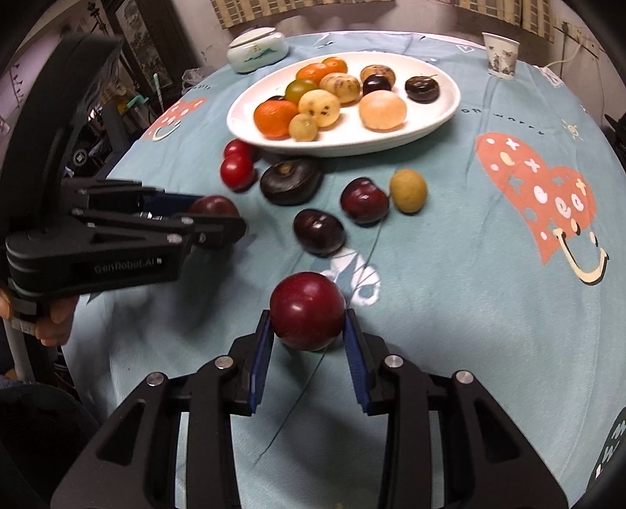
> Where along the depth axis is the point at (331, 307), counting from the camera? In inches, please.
4.2 in.
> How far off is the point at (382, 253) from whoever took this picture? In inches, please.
5.8 in.
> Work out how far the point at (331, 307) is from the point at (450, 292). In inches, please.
3.0 in.
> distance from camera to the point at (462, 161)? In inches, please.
6.2 in.
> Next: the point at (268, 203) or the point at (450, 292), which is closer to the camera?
The point at (450, 292).
